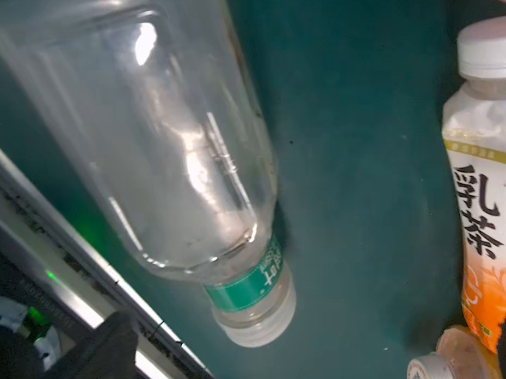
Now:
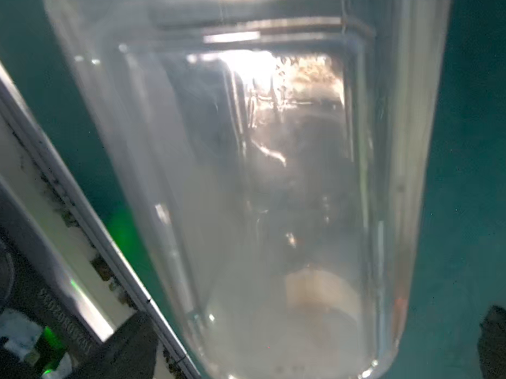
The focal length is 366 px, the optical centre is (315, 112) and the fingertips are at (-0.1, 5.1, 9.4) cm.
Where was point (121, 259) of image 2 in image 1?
[86, 251]
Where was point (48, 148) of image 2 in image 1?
[6, 169]
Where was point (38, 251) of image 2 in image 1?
[15, 251]
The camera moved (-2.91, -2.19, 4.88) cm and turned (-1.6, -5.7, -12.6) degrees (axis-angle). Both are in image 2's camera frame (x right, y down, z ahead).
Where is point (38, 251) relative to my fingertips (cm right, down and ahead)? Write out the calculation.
Match in image 1: (15, 251)
Lens distortion: small
Without the rotation = (15, 251) rotated by (1.6, 5.7, 12.6) degrees = (54, 171)
Shift in y = 171 − 251 = -80 px
Pixels from centre = 171 − 112 = 59 px
Depth = (focal length × move down − pixels from centre × move ahead) / shift = (366 × (-2.19) − 59 × 4.88) / (-80) = (-801.54 − 287.92) / (-80) = -1089.46 / (-80) = 13.6 cm
Right of the camera ≈ -10.3 cm
Down from the camera ≈ 4.8 cm
Offset = (right, down, depth) − fingertips = (-10.3, 4.8, 13.6) − (-0.1, 5.1, 9.4) = (-10.2, -0.3, 4.2) cm
If I closed now, would that point be between the fingertips? no
